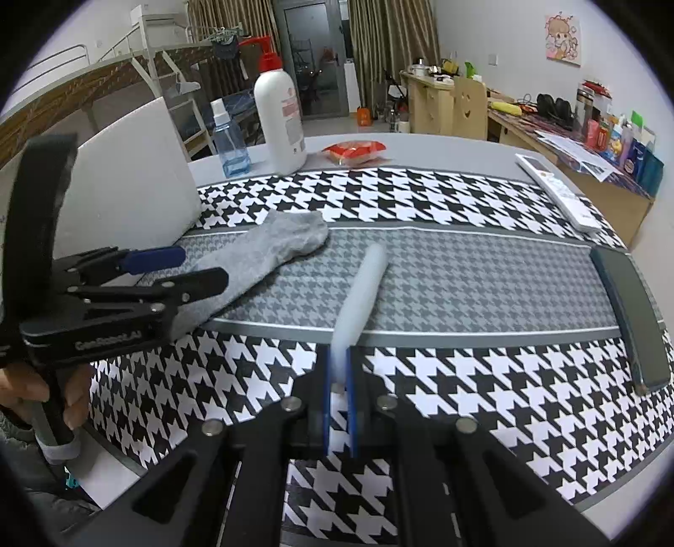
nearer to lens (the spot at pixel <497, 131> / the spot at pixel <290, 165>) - the spot at pixel <290, 165>
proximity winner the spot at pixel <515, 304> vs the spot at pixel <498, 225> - the spot at pixel <515, 304>
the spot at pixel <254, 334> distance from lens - 168 mm
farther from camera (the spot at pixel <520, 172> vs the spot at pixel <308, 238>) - the spot at pixel <520, 172>
